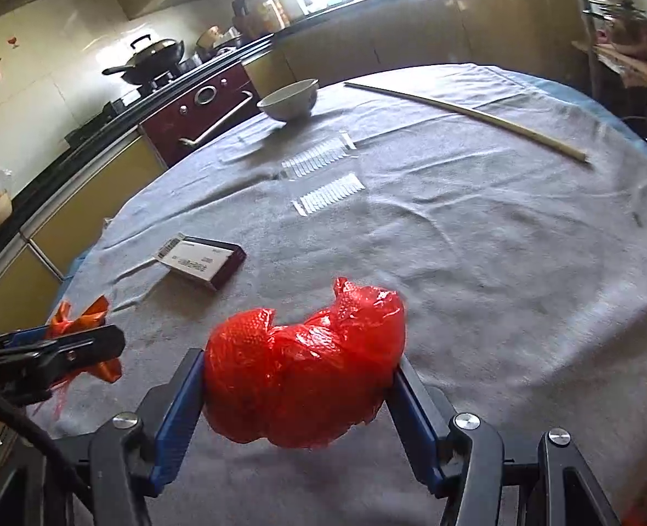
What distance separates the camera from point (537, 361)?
14.4 centimetres

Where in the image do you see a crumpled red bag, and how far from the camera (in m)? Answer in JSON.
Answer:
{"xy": [302, 372], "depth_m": 0.091}

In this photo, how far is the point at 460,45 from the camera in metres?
1.128

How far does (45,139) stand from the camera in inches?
35.32

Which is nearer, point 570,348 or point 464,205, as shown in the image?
point 570,348

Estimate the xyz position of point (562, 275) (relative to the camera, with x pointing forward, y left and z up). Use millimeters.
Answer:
(172, -150, -7)

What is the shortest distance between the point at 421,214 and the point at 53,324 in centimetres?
27.9

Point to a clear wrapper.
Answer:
[321, 177]

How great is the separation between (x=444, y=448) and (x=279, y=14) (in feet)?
7.227

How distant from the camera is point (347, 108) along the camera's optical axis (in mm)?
527

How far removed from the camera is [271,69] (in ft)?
4.318

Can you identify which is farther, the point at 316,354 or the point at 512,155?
the point at 512,155

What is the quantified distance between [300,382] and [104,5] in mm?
1907

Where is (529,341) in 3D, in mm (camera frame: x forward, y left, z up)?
(154, -112, -42)

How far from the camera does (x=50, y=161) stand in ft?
3.050

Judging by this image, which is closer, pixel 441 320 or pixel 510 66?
pixel 441 320

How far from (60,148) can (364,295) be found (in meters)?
1.414

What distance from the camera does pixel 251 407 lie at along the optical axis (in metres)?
0.092

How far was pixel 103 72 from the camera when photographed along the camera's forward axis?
818 millimetres
